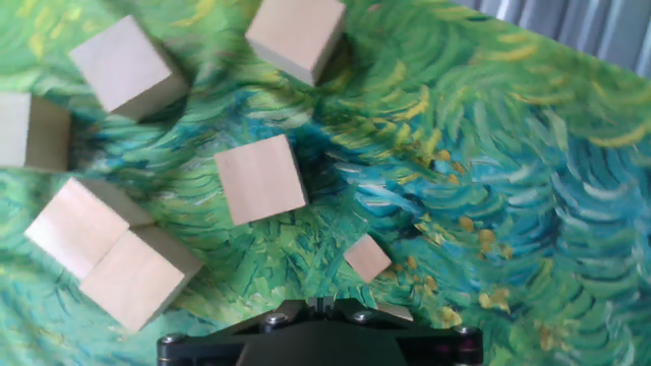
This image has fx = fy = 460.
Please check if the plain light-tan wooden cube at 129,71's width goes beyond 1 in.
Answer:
yes
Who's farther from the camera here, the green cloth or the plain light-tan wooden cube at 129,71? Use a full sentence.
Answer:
Comparing how far the green cloth and the plain light-tan wooden cube at 129,71 are from the camera, the farther is the green cloth.
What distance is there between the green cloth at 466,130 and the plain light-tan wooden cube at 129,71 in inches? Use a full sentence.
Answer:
Between the green cloth at 466,130 and the plain light-tan wooden cube at 129,71, the distance is 11.3 in.
